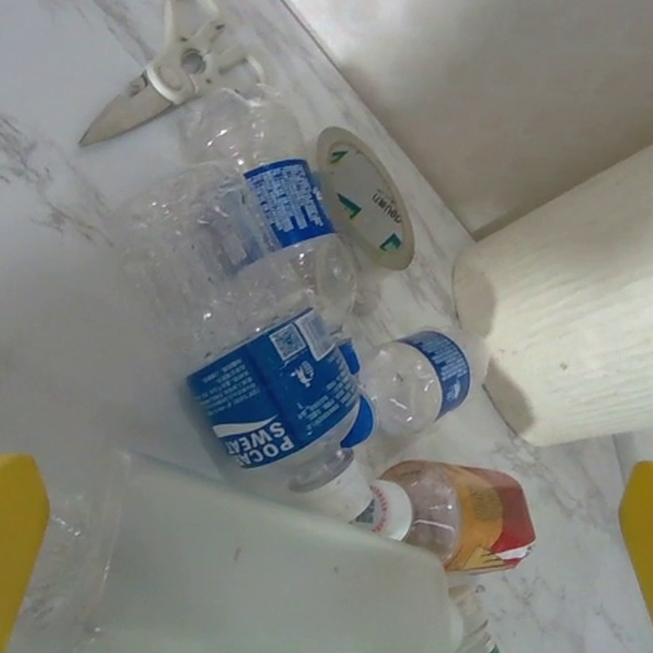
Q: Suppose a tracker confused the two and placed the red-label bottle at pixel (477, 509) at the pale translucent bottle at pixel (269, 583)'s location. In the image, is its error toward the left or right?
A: left
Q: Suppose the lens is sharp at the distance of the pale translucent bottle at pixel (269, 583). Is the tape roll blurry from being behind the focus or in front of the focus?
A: behind the focus
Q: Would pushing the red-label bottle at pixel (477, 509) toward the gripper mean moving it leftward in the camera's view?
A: yes
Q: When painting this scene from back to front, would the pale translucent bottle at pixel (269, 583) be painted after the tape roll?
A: yes
